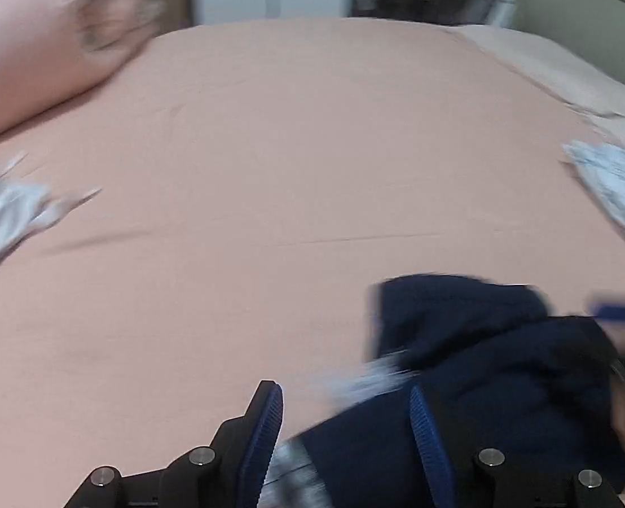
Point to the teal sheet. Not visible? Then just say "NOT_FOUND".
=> NOT_FOUND
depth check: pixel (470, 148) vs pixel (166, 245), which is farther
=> pixel (470, 148)
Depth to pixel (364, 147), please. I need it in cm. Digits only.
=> 28.3
